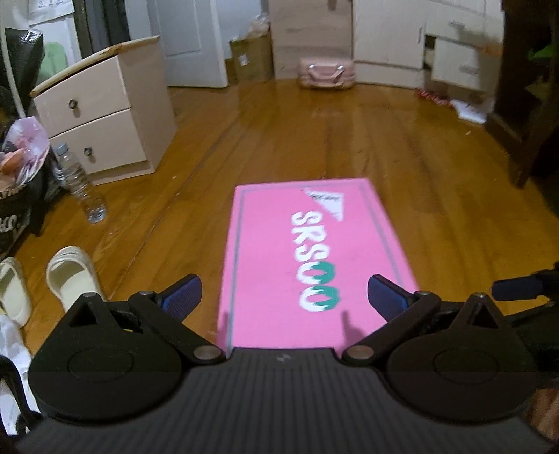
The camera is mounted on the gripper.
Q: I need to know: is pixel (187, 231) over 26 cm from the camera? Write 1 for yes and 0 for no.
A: 1
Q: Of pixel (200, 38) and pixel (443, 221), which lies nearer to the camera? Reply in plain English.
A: Going with pixel (443, 221).
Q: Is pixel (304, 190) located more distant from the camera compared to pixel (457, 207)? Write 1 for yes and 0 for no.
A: 0
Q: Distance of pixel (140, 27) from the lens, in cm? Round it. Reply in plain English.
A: Roughly 128 cm.
